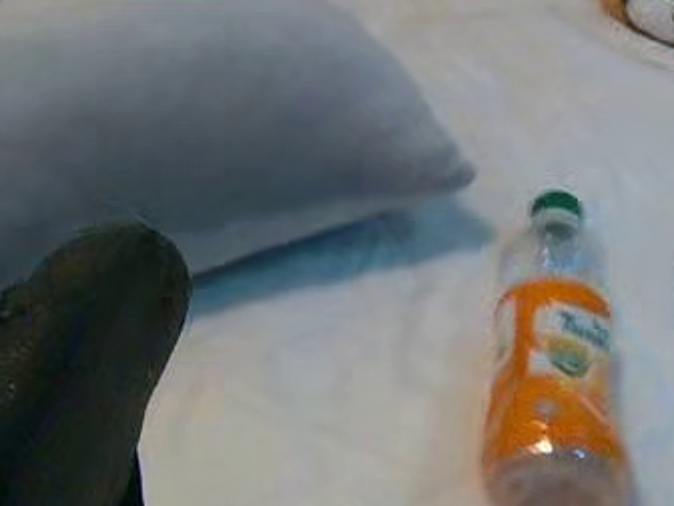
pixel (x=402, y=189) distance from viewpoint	442mm.
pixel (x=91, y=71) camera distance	414mm.
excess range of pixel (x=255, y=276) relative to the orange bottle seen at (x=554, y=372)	150mm.
